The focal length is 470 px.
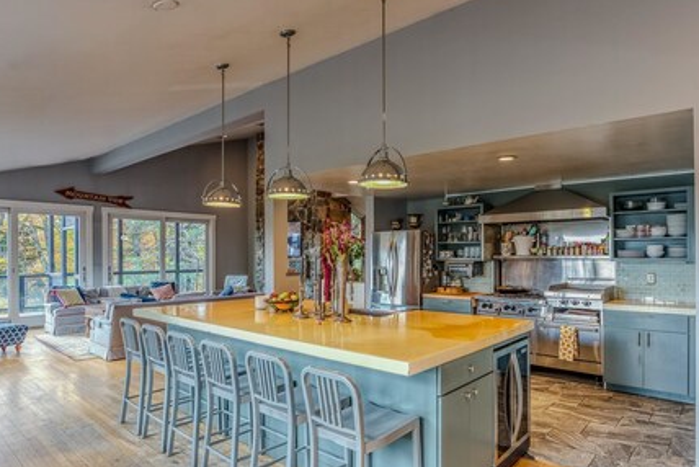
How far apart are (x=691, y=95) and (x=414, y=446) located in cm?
244

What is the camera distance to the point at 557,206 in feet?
16.7

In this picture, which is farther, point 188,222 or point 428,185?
point 188,222

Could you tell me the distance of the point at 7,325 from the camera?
712 centimetres

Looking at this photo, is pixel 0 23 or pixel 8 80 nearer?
pixel 0 23

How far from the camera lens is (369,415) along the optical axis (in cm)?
246

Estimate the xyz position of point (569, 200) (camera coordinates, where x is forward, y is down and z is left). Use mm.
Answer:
(5081, -372, -2489)

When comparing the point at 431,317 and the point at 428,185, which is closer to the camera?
the point at 431,317

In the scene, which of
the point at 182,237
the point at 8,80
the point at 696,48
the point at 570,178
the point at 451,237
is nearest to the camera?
the point at 696,48

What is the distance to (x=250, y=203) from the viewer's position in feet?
41.5

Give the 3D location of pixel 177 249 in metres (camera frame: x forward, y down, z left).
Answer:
(11.46, 0.39, 3.90)

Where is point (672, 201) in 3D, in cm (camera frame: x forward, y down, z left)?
(447, -32, -330)

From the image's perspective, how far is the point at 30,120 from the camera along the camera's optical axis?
5305 millimetres

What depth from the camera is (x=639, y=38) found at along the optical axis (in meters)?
2.66

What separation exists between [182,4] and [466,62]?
1915 mm

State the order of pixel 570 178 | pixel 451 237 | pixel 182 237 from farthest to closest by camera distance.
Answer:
pixel 182 237
pixel 451 237
pixel 570 178

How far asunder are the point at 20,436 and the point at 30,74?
9.05 feet

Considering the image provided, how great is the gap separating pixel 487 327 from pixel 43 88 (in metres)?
4.00

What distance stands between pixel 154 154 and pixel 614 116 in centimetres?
680

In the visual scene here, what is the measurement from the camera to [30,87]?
410 cm

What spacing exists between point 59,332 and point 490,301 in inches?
291

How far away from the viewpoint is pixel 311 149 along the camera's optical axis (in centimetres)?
481

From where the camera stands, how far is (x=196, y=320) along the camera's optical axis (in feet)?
11.7
